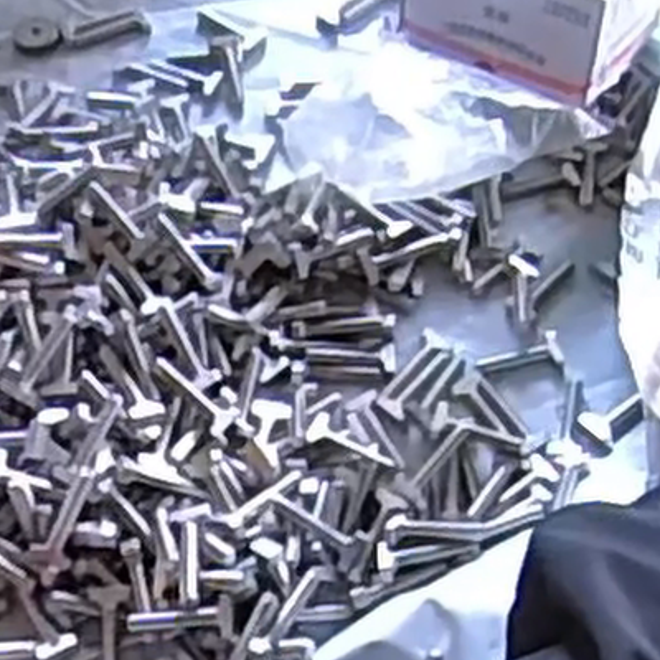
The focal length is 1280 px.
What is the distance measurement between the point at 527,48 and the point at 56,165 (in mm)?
309

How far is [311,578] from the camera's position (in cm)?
68.1

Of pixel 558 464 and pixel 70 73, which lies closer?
pixel 558 464

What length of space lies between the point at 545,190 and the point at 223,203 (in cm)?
21.5

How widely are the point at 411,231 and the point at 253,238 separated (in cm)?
9.8

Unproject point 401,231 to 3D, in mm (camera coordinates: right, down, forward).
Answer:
(45, -61, 791)

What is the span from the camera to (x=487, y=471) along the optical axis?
732 mm

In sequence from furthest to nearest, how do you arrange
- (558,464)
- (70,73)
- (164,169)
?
1. (70,73)
2. (164,169)
3. (558,464)

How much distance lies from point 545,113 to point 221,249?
0.216 meters

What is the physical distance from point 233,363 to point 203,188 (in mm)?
119

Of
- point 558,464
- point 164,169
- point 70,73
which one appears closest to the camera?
point 558,464

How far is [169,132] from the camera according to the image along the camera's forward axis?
2.807 ft

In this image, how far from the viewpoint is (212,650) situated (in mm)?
674

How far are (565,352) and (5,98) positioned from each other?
0.421 metres

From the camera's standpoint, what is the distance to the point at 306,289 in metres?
0.789

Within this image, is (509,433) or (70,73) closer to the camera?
(509,433)

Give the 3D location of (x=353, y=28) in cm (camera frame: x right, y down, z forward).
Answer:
(1.7, -22.0, 92.7)

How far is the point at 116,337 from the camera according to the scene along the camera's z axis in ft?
2.422

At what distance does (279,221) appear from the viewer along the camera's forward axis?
0.792 meters

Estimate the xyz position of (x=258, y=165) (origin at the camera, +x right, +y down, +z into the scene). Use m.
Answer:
(-0.048, -0.111, 0.862)

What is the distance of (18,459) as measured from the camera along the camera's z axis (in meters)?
0.710

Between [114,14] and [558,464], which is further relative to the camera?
[114,14]

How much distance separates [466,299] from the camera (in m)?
0.804
